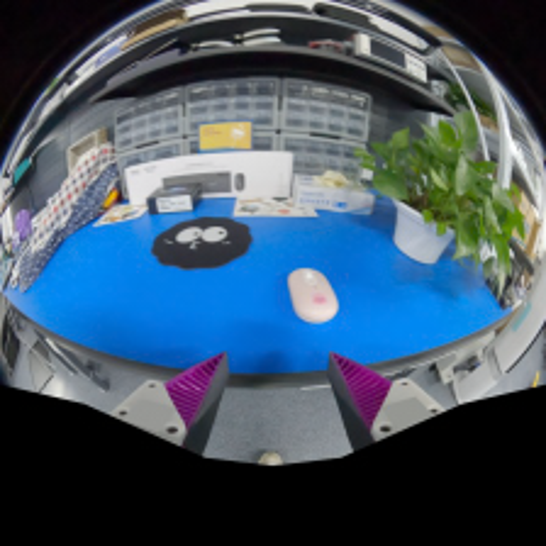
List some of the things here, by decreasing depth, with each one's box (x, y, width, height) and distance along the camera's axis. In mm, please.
1. clear plastic drawer cabinet: [280, 134, 83, 46], 588 mm
2. white keyboard box: [124, 151, 168, 54], 557 mm
3. clear plastic drawer cabinet: [185, 132, 93, 22], 555 mm
4. clear plastic drawer cabinet: [117, 139, 66, 58], 540 mm
5. small black box: [146, 183, 56, 31], 499 mm
6. yellow box: [200, 122, 51, 29], 483 mm
7. clear plastic drawer cabinet: [280, 78, 90, 63], 480 mm
8. clear plastic drawer cabinet: [185, 78, 95, 56], 465 mm
9. clear plastic drawer cabinet: [115, 90, 68, 61], 464 mm
10. black mouse pad: [151, 217, 100, 54], 406 mm
11. pink computer mouse: [288, 268, 51, 56], 261 mm

